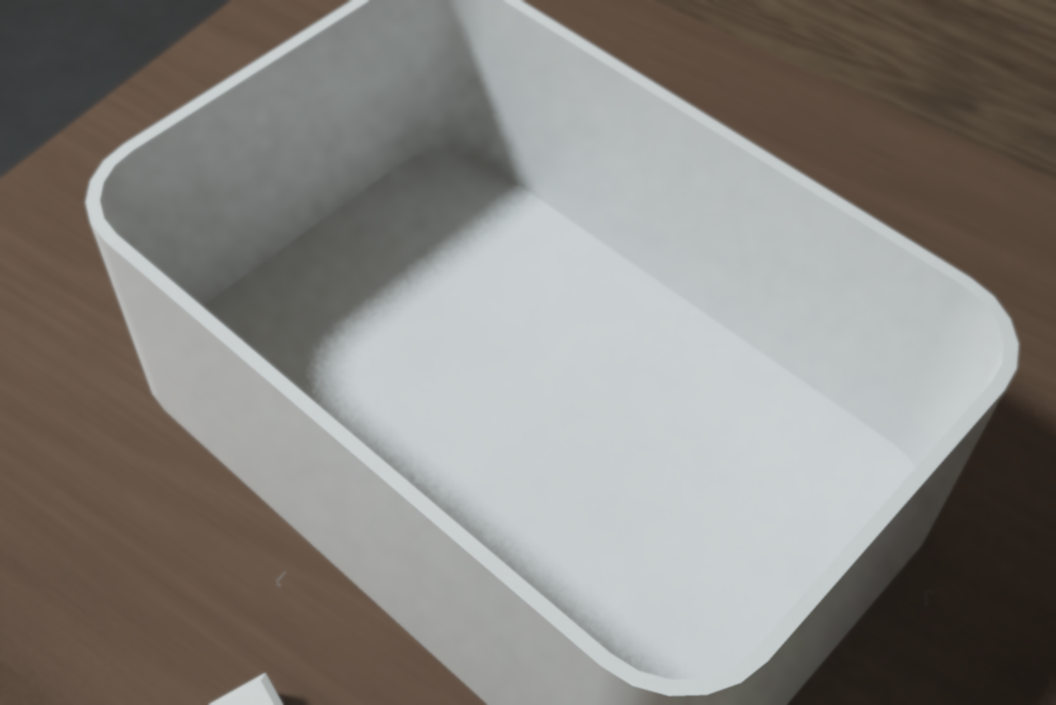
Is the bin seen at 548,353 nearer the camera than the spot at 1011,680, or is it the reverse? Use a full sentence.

Of the bin seen at 548,353 and the spot at 1011,680, the shallower in depth is the spot at 1011,680.

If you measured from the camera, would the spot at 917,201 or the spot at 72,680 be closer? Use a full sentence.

The spot at 917,201 and the spot at 72,680 differ in depth, and the closer of them is the spot at 72,680.

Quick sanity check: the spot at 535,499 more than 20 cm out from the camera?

Yes

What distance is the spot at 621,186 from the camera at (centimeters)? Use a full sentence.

The distance between the camera and the spot at 621,186 comes out to 39.8 cm.

